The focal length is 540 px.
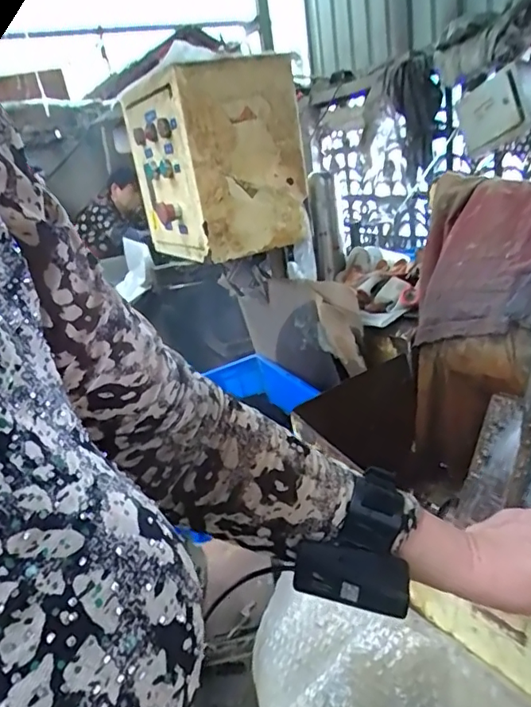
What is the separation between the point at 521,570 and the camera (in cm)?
35.4

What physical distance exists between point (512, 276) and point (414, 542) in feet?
1.334

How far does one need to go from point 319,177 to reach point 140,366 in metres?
0.779

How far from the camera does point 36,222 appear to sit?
0.734 ft

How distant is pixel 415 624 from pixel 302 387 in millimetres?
584

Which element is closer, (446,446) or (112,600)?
(112,600)

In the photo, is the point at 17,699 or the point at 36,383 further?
the point at 36,383

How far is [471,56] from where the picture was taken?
7.906 feet

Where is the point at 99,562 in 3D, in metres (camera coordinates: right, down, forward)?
(-0.054, 0.069, 0.177)

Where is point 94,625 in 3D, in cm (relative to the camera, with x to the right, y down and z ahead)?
(-5.2, 8.3, 16.5)

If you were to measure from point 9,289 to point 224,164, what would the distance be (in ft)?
2.195

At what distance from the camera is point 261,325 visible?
1130mm

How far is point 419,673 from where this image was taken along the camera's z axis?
18.79 inches

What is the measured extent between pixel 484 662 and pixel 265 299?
2.480ft

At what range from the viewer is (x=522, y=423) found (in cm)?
62.6

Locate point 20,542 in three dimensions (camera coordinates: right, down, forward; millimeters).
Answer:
(-74, 57, 163)

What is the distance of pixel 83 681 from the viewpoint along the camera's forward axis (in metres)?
0.155

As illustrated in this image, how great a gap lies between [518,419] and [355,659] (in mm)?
325

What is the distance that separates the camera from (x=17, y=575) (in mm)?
158

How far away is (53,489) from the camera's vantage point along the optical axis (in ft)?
0.593

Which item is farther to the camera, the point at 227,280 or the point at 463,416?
the point at 227,280

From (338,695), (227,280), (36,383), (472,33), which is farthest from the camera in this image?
(472,33)

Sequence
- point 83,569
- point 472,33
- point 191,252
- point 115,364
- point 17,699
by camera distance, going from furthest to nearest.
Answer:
point 472,33
point 191,252
point 115,364
point 83,569
point 17,699
